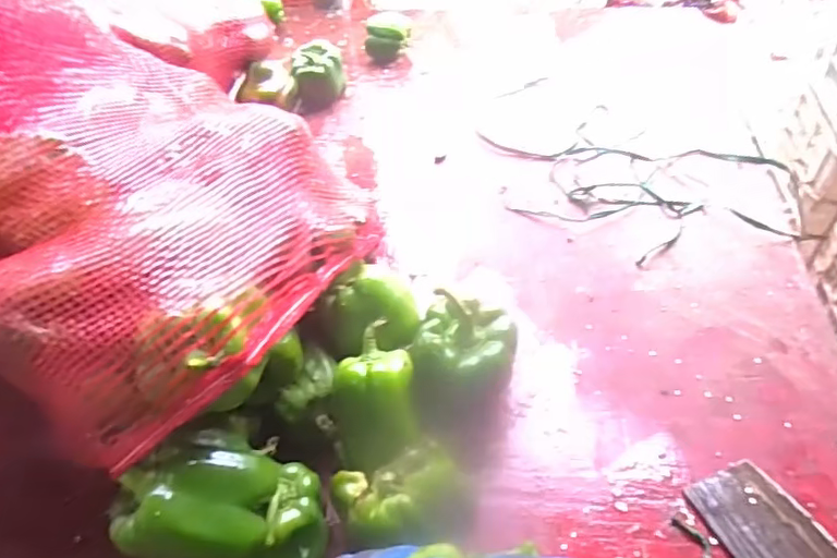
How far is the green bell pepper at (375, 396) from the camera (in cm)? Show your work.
Edges: (369, 324), (382, 466)
Real size: about 11.8 cm
Size in pixels = sqrt((382 - 369)^2 + (466 - 324)^2) = 143 px
Focal length: about 610 px
Depth = focal length * real size / size in pixels = 610 * 11.8 / 143 = 50.3 cm
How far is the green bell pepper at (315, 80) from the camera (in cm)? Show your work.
Edges: (316, 39), (316, 112)
Real size: about 11.5 cm
Size in pixels = 112 - 39 = 73 px
Depth = focal length * real size / size in pixels = 610 * 11.5 / 73 = 96.1 cm
